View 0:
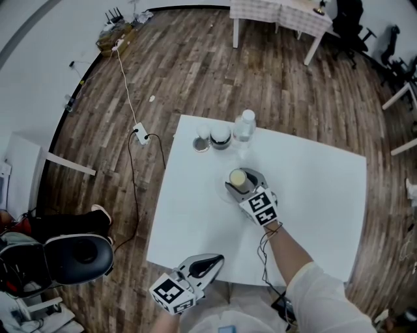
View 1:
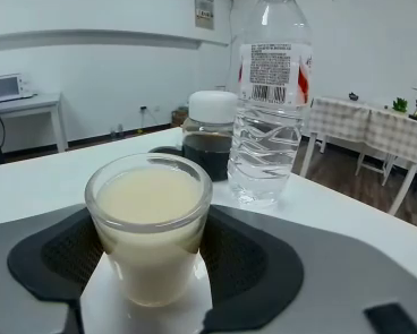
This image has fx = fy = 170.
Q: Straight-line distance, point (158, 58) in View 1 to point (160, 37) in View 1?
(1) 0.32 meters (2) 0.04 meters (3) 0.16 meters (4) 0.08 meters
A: (1)
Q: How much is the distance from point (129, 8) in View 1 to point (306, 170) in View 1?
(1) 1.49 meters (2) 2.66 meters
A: (2)
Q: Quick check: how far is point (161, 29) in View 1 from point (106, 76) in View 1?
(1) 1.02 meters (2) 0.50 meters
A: (1)
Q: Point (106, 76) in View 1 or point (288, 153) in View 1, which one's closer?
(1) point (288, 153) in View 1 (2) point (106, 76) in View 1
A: (1)
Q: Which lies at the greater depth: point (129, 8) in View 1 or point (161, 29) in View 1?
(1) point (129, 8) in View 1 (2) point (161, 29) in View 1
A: (2)
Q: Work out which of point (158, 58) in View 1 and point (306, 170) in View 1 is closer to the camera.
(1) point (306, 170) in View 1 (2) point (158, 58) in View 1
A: (1)
